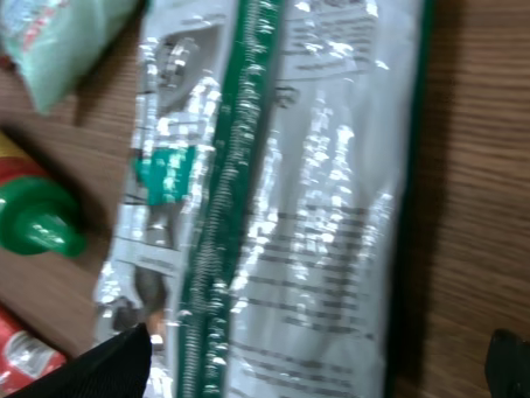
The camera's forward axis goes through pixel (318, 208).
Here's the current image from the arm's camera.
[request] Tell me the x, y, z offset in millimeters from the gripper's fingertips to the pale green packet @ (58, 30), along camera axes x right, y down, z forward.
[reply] (-132, -126, 96)
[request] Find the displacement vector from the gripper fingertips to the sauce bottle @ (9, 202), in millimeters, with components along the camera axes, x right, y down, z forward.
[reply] (-145, -38, 82)
